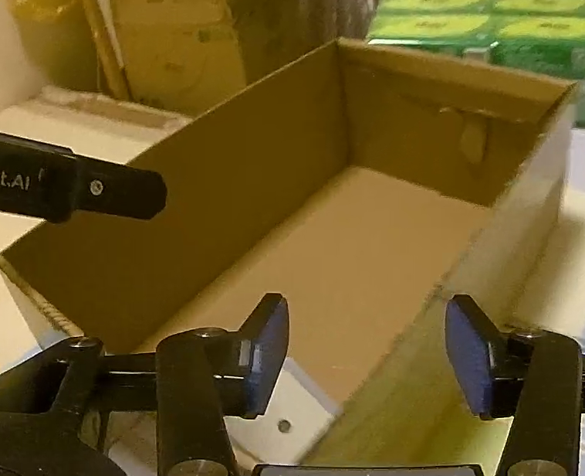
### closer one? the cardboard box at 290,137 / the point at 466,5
The cardboard box at 290,137

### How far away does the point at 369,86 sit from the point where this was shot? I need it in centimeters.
Around 48.0 centimeters

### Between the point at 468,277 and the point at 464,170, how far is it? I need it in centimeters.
Around 22.4 centimeters

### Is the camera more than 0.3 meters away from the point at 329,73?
Yes

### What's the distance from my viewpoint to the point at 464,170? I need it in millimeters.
Around 464 millimeters

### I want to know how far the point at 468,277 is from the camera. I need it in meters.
Around 0.262 meters

